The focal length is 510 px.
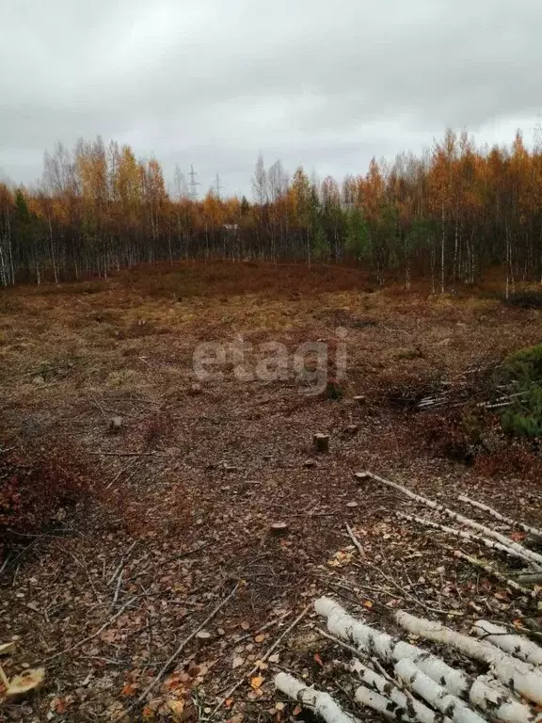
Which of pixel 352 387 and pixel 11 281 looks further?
pixel 11 281

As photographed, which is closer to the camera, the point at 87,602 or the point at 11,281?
the point at 87,602

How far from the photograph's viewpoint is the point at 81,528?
626 centimetres

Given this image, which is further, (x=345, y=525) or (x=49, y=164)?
(x=49, y=164)

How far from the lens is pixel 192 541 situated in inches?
229

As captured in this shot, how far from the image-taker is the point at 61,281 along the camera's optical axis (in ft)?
135

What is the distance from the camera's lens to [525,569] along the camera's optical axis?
14.8 ft

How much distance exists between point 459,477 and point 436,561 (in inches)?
92.1

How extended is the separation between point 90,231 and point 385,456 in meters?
42.7

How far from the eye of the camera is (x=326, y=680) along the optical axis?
3523 millimetres

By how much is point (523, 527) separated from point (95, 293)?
30.4 meters

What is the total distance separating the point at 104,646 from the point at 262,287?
91.1ft

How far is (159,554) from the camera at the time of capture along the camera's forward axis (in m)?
5.62

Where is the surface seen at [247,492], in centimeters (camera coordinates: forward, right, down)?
(698, -33, 181)

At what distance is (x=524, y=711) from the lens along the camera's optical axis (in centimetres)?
259

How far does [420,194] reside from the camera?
49.8m

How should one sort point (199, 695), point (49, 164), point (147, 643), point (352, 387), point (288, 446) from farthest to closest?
point (49, 164) > point (352, 387) > point (288, 446) > point (147, 643) > point (199, 695)

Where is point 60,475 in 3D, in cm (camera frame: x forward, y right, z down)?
(710, -294, 160)

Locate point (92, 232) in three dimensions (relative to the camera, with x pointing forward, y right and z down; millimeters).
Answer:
(44844, -15753, -11430)

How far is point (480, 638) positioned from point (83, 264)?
48589 millimetres

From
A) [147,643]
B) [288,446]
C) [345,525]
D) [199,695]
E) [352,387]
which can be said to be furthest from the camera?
[352,387]

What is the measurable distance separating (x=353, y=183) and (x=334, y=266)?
99.1ft

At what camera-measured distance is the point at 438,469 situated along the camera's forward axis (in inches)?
288
